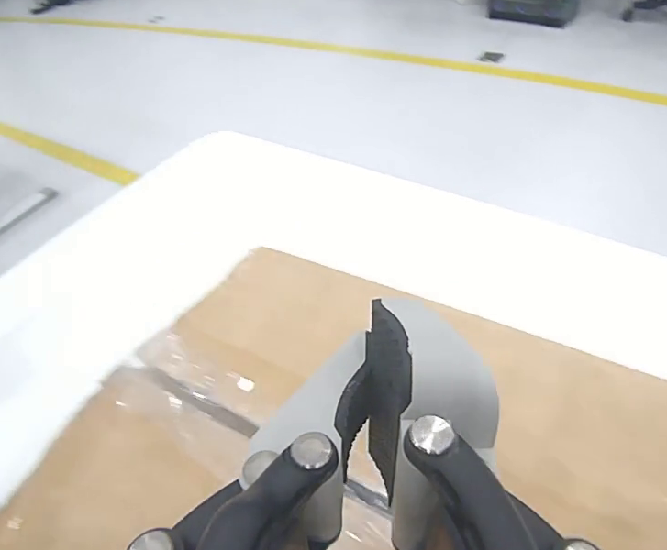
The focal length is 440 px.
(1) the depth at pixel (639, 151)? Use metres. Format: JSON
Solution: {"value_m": 1.531}
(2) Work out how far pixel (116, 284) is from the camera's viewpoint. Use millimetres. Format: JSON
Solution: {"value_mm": 599}
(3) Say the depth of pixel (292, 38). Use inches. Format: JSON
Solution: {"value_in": 112.4}
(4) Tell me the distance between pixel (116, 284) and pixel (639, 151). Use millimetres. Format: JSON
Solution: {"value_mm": 1729}
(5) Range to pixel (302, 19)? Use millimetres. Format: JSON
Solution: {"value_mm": 3039}
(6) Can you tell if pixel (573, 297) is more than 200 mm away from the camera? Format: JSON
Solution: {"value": true}
